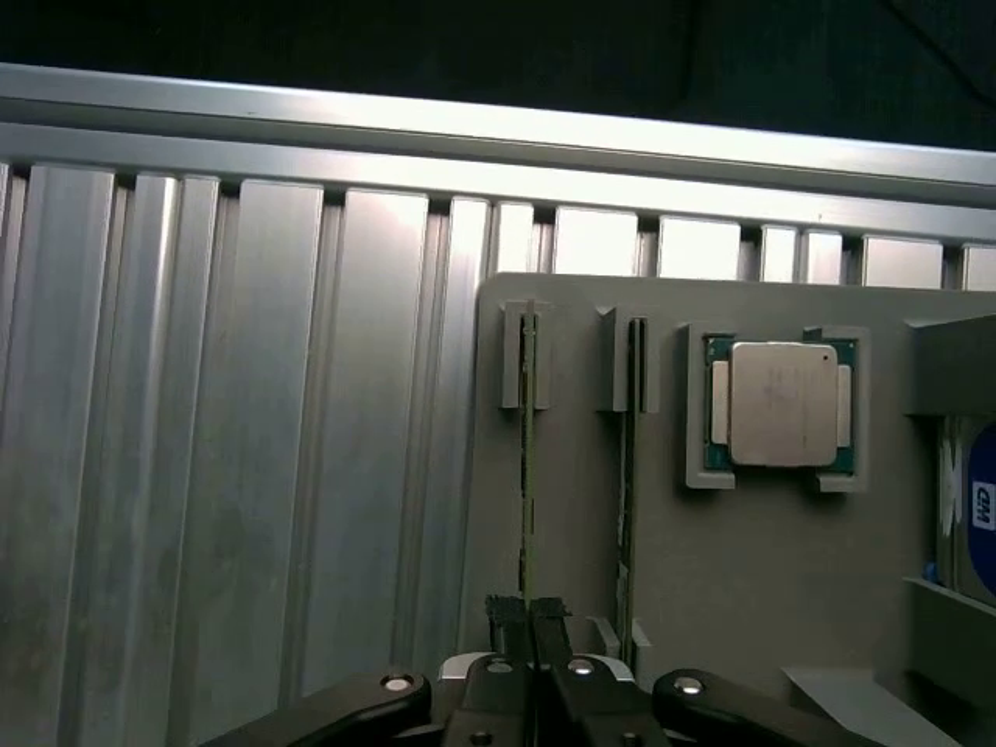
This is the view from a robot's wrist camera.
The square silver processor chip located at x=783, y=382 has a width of 3.7 centimeters.
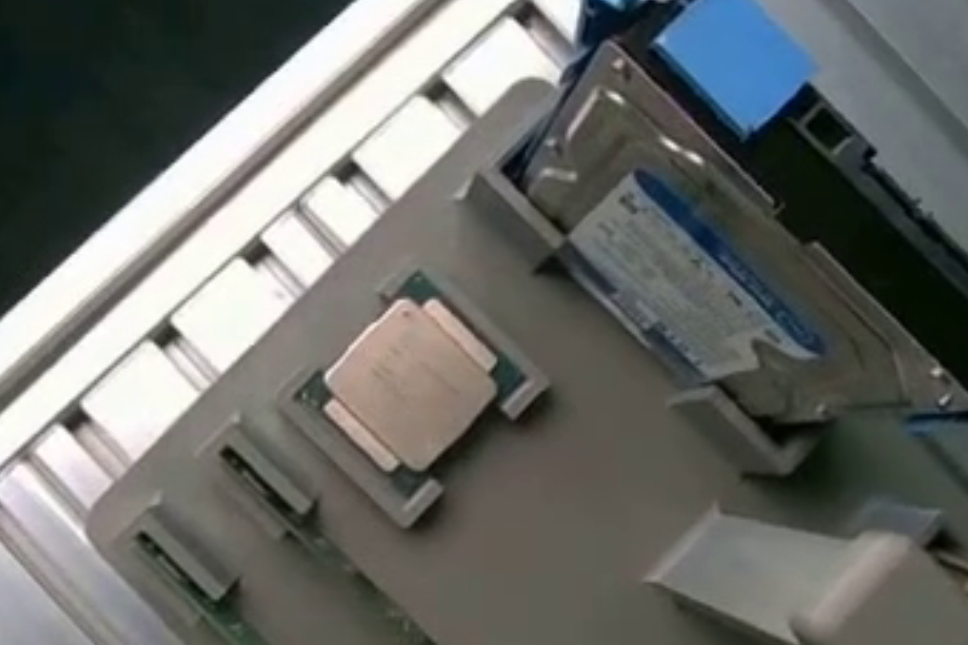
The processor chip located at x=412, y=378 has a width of 4.4 centimeters.
